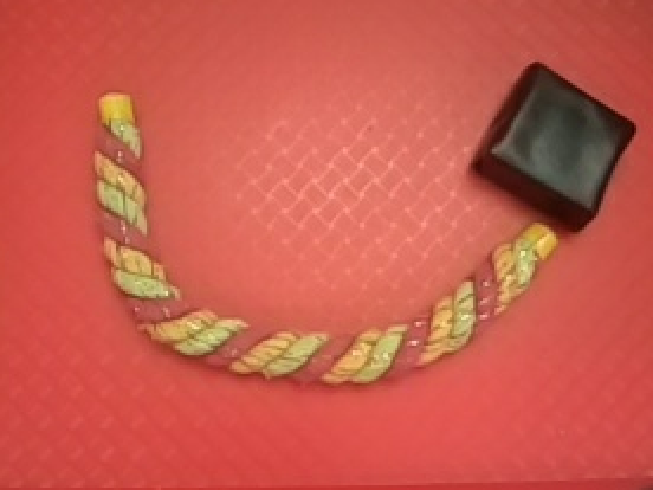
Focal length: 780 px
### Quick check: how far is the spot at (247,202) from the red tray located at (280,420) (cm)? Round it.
I get 8 centimeters.

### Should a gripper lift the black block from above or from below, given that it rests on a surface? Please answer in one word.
Above

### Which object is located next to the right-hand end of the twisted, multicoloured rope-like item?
The black block

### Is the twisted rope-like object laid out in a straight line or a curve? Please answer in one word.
Curve

